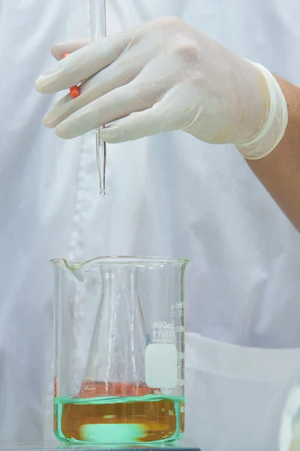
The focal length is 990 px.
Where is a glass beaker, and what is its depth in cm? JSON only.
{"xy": [118, 350], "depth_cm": 67.6}
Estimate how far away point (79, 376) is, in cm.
68.4
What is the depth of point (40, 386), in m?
0.825
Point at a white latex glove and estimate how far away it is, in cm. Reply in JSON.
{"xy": [164, 89], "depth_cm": 69.7}
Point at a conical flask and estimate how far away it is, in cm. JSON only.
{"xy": [117, 339], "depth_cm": 67.9}
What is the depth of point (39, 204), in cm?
85.3
